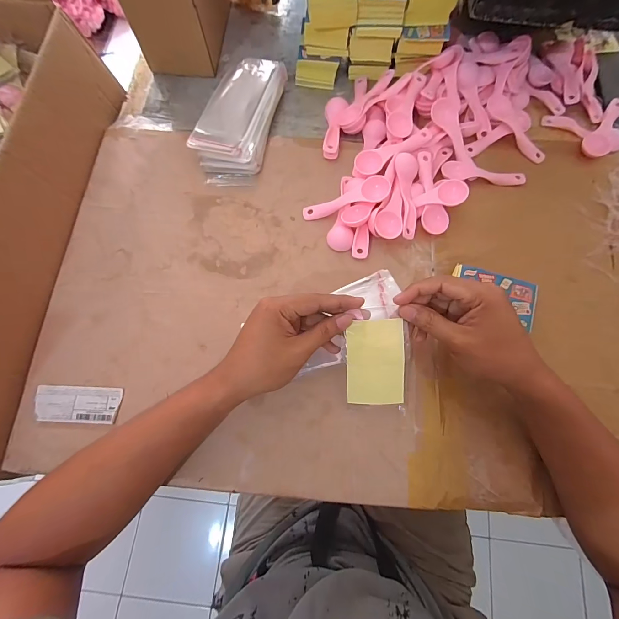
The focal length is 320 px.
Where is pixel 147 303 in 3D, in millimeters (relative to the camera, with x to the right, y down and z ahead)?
(-199, -6, 397)

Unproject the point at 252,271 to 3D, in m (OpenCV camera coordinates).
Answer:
(-0.071, -0.046, 0.406)

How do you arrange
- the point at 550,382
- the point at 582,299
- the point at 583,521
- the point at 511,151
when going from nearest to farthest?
the point at 550,382 < the point at 583,521 < the point at 582,299 < the point at 511,151

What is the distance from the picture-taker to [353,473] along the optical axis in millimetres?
338

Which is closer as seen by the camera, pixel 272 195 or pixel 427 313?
pixel 427 313

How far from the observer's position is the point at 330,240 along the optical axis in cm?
41.2

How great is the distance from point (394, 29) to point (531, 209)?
0.989 feet

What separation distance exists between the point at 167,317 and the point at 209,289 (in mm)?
60

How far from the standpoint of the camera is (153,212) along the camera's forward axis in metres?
0.437

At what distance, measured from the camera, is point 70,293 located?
0.401 m

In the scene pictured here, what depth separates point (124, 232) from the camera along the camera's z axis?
427 mm

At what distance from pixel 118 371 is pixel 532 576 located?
1.339m

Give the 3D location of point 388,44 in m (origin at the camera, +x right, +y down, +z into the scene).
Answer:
(0.112, -0.374, 0.470)

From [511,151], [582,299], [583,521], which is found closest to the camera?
[583,521]

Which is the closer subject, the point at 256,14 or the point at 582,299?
the point at 582,299

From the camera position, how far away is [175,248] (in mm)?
418

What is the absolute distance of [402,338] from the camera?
33.1 cm

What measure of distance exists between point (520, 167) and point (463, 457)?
1.299 ft

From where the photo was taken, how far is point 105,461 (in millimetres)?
285

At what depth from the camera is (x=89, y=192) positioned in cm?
45.2

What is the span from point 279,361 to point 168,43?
1.646 ft

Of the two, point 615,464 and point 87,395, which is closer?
point 615,464

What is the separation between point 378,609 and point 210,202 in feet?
1.732
